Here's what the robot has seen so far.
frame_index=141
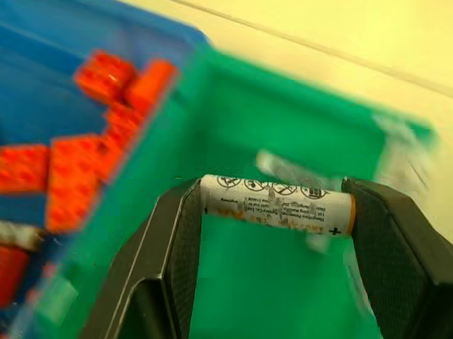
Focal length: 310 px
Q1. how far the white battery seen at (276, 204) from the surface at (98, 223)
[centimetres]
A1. About 7.2 cm.

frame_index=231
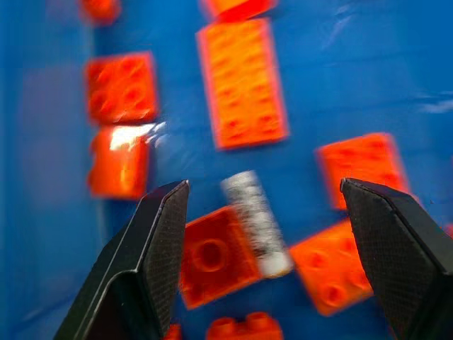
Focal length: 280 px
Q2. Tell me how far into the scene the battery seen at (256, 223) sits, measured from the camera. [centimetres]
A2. Around 11.6 cm.

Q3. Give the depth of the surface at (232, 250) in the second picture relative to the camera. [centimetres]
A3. Its depth is about 11.2 cm.

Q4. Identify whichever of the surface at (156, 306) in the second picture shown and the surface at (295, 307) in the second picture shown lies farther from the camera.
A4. The surface at (295, 307) in the second picture shown is deeper.

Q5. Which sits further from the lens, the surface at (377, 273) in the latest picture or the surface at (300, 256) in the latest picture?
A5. The surface at (300, 256) in the latest picture is the farther one.

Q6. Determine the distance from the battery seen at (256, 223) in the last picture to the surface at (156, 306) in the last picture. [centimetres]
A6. That's roughly 6.0 cm.

